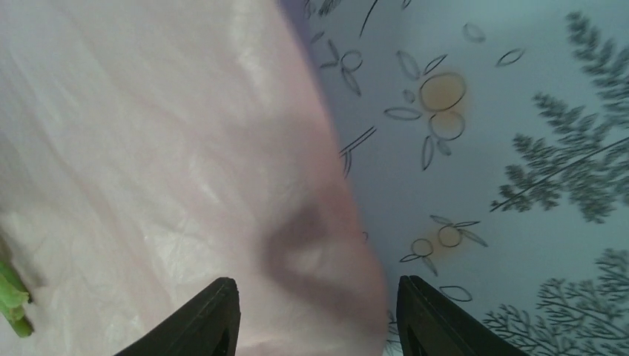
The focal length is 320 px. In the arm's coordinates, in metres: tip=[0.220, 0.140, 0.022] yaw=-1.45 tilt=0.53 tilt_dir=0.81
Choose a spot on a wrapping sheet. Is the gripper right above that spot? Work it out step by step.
Wrapping sheet: pixel (173, 188)
Spot straight below the gripper: (339, 276)
Gap right in the image ~ -0.073 m
Gap up in the image ~ 0.030 m
Image right, in the arm's axes = (cos(yaw), sin(yaw)) = (cos(-1.45), sin(-1.45)) = (0.121, -0.993)
Image up, in the arm's axes = (-sin(yaw), cos(yaw)) = (0.993, 0.121)
Move = gap right * image right + gap up * image up = -0.073 * (0.121, -0.993) + 0.030 * (0.993, 0.121) = (0.021, 0.076) m
Goal = tip + move = (0.220, 0.140) + (0.021, 0.076) = (0.241, 0.216) m
Distance to move = sqrt(0.021**2 + 0.076**2) = 0.079 m
Lined up (within 0.02 m)? 0.079 >= 0.02, so no
